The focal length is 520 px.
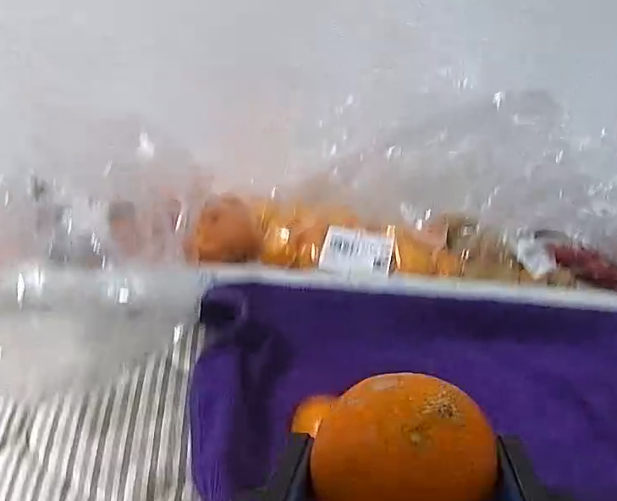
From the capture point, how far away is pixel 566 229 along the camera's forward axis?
427 millimetres

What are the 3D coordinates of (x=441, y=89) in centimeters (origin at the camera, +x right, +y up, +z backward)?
(12.0, 15.5, -46.7)

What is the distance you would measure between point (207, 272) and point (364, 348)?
0.378 feet

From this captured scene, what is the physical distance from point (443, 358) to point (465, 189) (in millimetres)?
190

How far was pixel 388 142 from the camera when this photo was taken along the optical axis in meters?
0.470

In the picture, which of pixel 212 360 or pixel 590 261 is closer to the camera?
pixel 212 360

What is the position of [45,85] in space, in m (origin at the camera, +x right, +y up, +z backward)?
(-0.251, 0.158, -0.428)

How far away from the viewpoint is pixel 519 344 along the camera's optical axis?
0.350 metres

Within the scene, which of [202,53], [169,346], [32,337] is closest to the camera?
[32,337]

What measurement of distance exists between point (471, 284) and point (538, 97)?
0.241 m

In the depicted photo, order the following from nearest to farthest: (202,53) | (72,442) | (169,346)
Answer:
(72,442)
(169,346)
(202,53)

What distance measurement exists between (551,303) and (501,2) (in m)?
0.296

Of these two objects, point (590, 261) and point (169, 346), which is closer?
point (169, 346)

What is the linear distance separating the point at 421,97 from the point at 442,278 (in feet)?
0.586

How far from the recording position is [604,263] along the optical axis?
1.523 feet

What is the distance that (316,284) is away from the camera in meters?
0.345

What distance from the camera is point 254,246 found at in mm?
429

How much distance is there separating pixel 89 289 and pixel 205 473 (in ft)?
0.385

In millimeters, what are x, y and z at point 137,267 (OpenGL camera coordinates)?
(-102, -8, -297)

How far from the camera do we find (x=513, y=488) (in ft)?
0.274

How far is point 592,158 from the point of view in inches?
17.90

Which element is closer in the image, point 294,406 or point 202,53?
point 294,406

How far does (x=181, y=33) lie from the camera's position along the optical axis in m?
0.426
